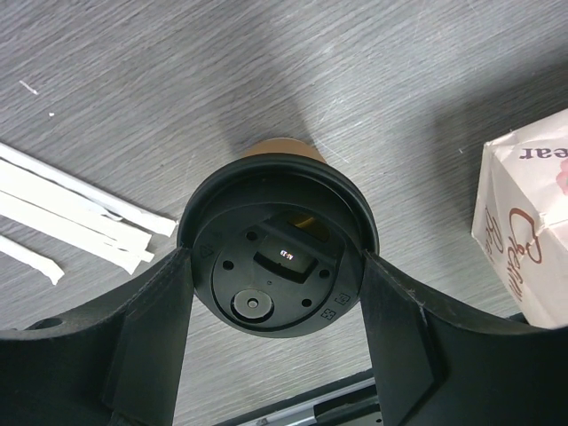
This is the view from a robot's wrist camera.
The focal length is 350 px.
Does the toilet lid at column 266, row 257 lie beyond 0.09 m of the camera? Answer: I can't see the toilet lid here.
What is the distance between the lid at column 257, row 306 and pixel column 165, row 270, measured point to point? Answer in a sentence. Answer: That's roughly 0.045 m.
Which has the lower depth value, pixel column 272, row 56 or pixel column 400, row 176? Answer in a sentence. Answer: It looks like pixel column 272, row 56 is nearer.
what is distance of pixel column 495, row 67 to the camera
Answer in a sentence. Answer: The depth is 0.213 m.
